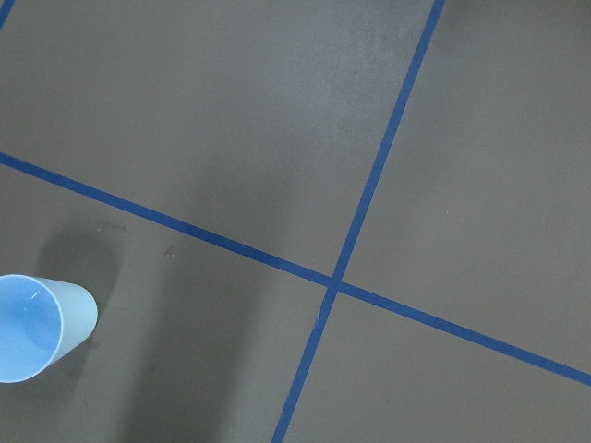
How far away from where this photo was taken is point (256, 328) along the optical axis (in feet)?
1.285

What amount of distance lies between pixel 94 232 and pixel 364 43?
1.037 feet

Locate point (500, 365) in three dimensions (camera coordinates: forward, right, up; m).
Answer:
(0.394, 0.189, -0.135)

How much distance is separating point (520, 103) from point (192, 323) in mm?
380

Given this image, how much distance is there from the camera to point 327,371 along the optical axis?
39.0cm

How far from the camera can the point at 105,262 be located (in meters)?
0.395

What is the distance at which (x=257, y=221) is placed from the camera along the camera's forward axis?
15.79 inches

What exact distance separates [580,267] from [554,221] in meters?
0.049

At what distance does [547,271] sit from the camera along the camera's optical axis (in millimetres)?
403

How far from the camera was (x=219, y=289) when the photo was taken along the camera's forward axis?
1.293ft

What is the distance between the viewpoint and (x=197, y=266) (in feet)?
1.298

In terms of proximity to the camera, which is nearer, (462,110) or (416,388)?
(416,388)

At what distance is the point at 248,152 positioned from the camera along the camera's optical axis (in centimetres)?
40.7

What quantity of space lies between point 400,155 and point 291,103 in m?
0.116

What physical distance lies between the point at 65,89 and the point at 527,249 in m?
0.469

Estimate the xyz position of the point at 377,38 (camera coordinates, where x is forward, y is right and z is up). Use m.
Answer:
(0.421, 0.081, 0.180)

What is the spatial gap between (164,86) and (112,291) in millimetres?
200

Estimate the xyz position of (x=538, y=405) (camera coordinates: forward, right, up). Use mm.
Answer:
(391, 224, -172)

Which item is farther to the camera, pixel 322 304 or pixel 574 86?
pixel 574 86

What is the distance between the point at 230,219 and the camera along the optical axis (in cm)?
40.1
